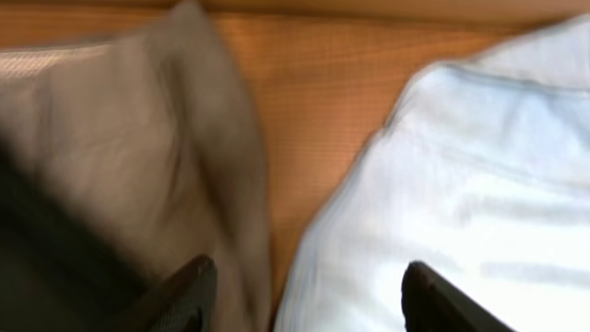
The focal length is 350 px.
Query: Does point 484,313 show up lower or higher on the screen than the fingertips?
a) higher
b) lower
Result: b) lower
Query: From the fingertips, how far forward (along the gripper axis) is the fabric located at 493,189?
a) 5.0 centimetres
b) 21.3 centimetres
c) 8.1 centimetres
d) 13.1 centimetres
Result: d) 13.1 centimetres
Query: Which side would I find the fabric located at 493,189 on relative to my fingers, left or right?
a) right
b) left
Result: a) right
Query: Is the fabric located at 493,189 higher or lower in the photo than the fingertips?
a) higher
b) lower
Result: a) higher
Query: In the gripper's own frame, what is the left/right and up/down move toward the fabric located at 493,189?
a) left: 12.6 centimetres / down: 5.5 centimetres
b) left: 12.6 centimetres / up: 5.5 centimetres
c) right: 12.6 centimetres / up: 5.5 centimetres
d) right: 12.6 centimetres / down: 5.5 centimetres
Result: d) right: 12.6 centimetres / down: 5.5 centimetres
